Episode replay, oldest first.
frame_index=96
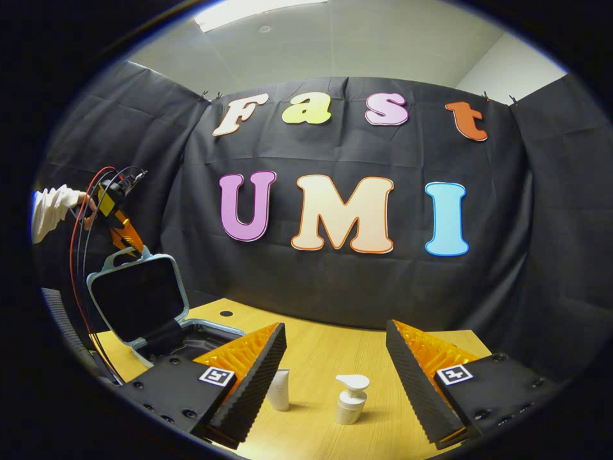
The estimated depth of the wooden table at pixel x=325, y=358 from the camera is 0.521 m.
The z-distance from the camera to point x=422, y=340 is 0.093 m.
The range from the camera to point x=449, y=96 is 0.670 m.
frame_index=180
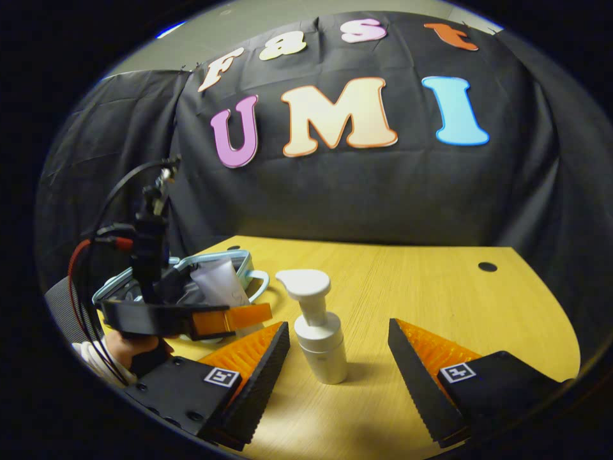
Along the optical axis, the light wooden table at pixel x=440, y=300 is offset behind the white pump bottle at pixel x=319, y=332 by 0.162 m.
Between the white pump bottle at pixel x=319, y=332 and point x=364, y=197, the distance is 0.529 m.
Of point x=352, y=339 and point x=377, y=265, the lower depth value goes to point x=352, y=339.
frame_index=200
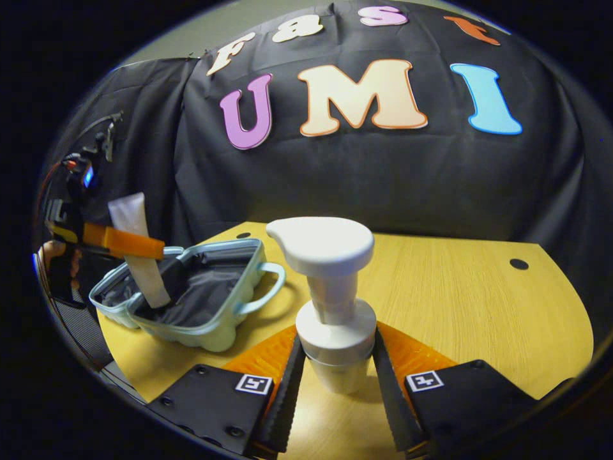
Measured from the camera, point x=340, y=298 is 0.084 m away.
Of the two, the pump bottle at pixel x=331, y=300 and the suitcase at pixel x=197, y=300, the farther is the suitcase.
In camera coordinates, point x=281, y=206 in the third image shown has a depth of 0.738 m.
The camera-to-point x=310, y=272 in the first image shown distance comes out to 0.746 m.
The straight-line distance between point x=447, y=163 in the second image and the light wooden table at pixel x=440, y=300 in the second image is 0.438 m.
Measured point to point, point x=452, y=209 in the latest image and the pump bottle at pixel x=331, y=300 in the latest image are 0.562 m apart.
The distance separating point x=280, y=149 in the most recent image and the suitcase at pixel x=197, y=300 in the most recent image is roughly 0.557 m.
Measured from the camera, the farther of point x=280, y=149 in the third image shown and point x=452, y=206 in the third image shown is point x=280, y=149 in the third image shown.
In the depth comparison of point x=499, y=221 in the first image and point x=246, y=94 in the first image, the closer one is point x=499, y=221 in the first image.
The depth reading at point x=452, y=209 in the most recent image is 0.469 m.
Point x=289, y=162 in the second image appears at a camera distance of 0.671 m.
